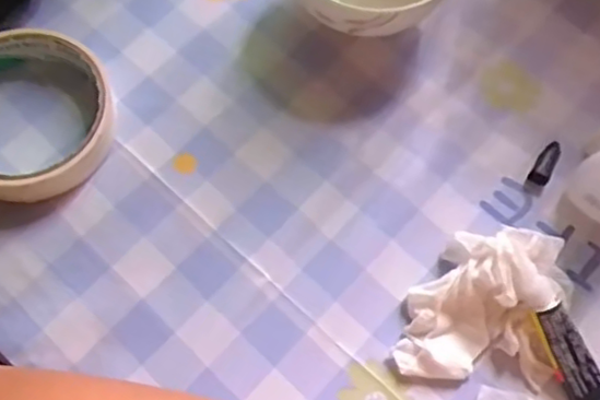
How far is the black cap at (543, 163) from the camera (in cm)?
33.1
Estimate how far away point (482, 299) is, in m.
0.28
